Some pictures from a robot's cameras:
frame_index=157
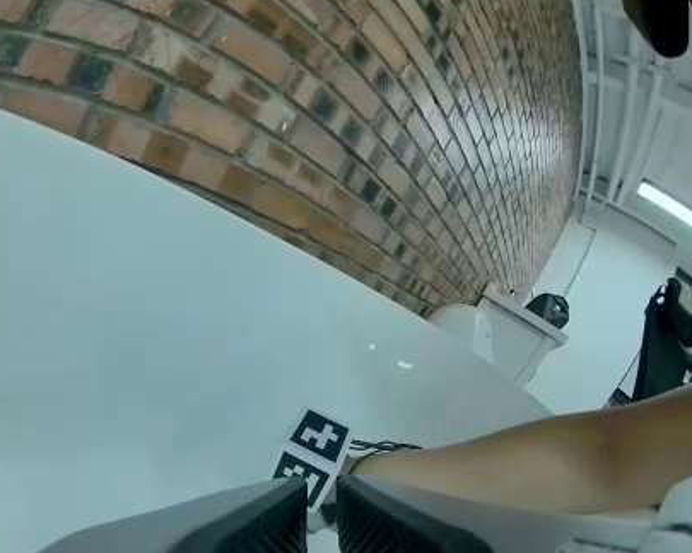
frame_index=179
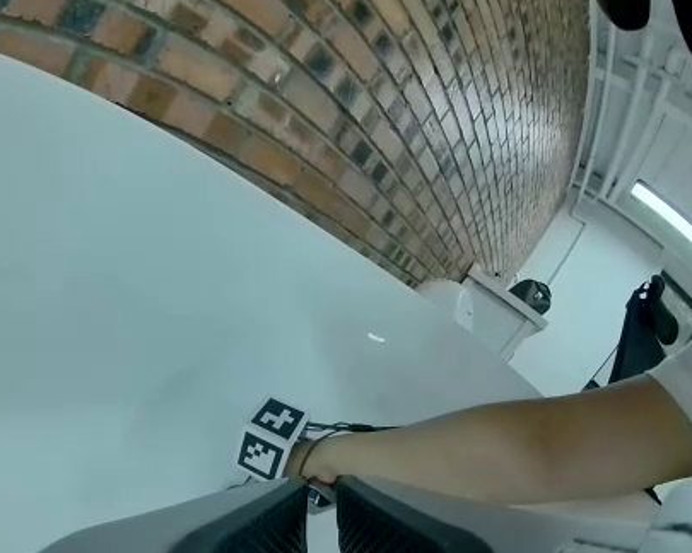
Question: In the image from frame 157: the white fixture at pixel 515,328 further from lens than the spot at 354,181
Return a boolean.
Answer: True

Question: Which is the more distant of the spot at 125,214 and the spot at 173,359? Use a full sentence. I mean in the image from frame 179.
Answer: Between the spot at 125,214 and the spot at 173,359, the greater distance from the camera belongs to the spot at 173,359.

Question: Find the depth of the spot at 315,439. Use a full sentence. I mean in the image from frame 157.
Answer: The distance from the camera to the spot at 315,439 is 21.1 centimeters.

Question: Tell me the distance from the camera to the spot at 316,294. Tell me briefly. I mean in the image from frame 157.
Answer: The depth at the spot at 316,294 is 45.2 centimeters.

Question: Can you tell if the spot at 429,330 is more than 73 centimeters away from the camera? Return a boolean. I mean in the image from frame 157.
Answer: False

